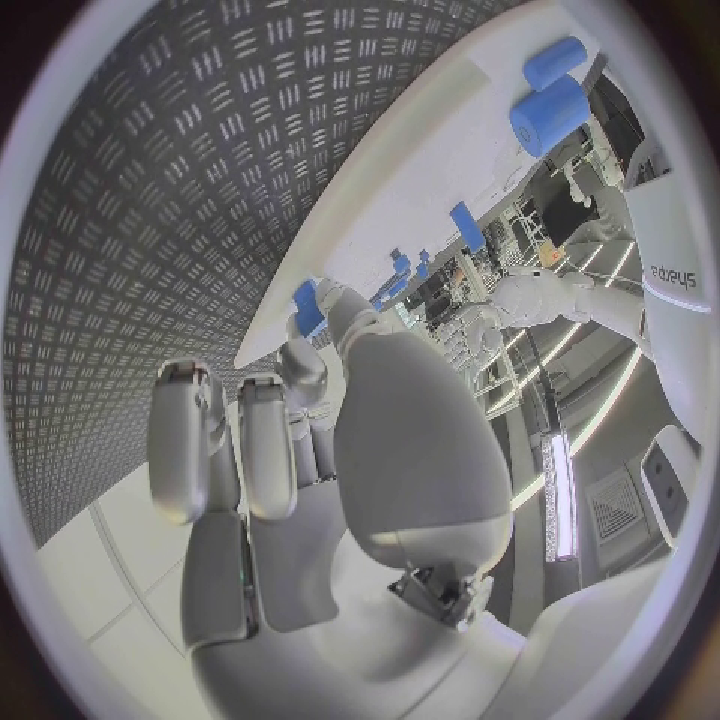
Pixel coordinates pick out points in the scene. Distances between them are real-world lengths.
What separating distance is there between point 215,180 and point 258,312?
85 millimetres

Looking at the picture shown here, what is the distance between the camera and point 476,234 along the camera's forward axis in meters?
0.143

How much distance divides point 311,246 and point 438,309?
85.13 inches

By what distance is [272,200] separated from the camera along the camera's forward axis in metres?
0.066

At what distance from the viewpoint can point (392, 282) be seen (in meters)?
0.290

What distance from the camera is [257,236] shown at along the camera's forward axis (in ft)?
0.248

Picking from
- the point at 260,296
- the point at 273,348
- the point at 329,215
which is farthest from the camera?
the point at 273,348

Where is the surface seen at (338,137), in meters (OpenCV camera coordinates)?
(-0.006, -0.067, 0.058)

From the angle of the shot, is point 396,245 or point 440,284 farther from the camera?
point 440,284

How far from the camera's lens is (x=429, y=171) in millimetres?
77

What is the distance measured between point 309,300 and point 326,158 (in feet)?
0.223

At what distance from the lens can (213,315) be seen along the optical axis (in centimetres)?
9.7

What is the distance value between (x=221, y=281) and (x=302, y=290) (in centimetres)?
5.3

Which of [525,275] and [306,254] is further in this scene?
[525,275]

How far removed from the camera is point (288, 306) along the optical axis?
14.2 cm

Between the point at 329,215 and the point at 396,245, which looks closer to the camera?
the point at 329,215

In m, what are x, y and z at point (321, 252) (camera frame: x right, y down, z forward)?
(-0.015, -0.042, 0.092)

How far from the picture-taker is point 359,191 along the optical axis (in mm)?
74

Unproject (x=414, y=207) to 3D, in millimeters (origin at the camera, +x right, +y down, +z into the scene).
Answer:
(36, -72, 103)

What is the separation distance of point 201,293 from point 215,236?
28 millimetres

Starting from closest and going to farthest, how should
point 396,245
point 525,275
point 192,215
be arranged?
point 192,215 → point 396,245 → point 525,275

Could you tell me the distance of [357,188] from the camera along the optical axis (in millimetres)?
73

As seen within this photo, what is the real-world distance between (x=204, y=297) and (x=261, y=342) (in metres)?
0.084
